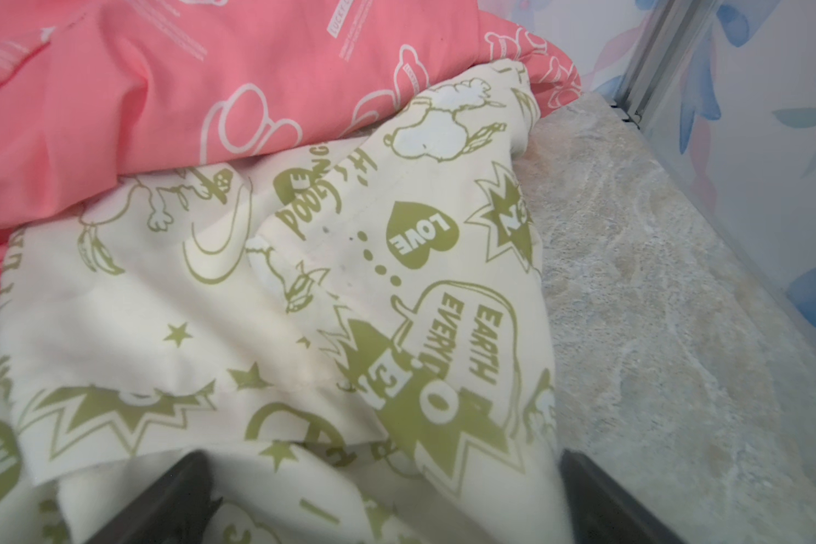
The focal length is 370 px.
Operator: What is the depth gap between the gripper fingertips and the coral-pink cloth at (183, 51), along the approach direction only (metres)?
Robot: 0.083 metres
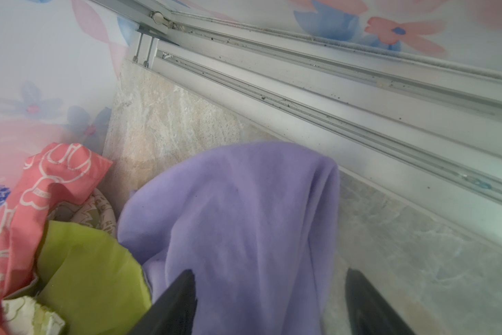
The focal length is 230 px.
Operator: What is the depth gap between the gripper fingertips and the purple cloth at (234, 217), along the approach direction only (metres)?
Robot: 0.045 metres
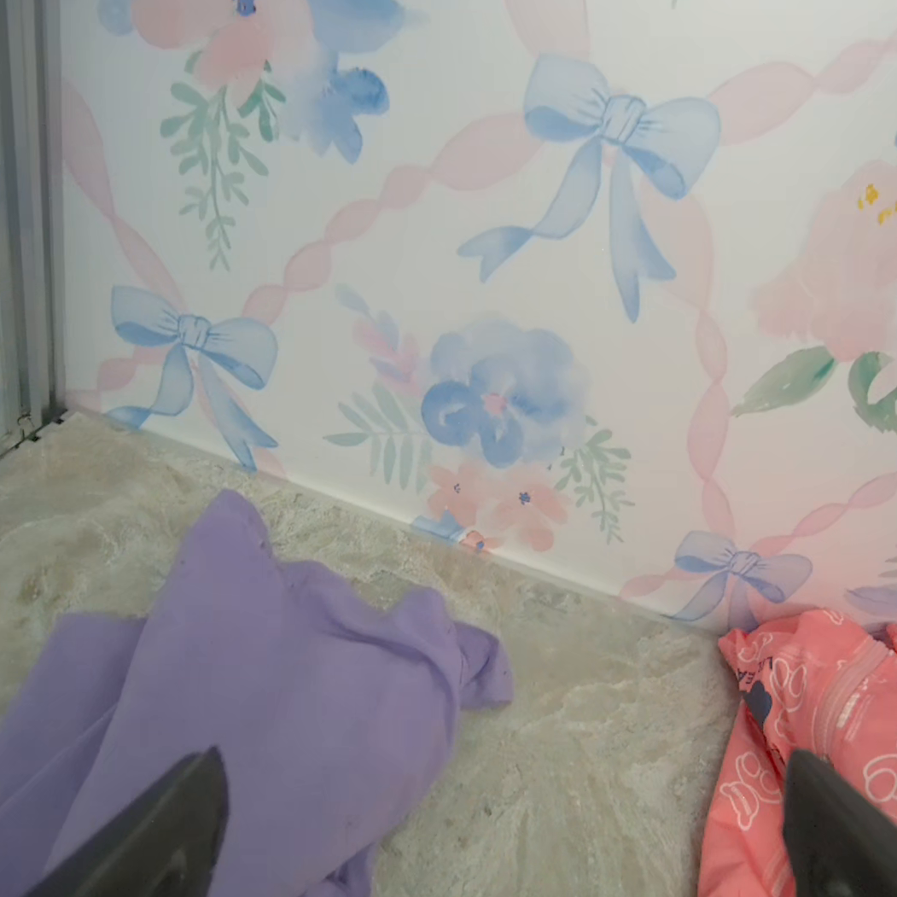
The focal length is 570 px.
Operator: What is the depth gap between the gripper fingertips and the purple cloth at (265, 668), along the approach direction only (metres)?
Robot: 0.210 metres
